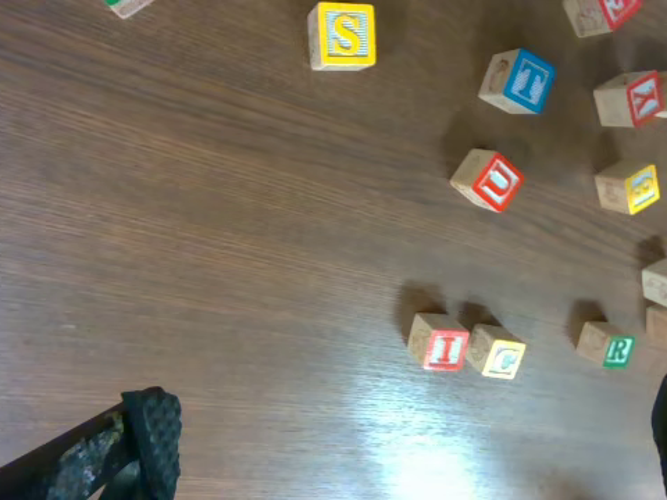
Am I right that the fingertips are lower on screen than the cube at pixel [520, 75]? yes
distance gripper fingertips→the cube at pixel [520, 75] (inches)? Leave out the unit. 9.6
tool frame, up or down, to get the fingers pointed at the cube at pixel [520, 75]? up
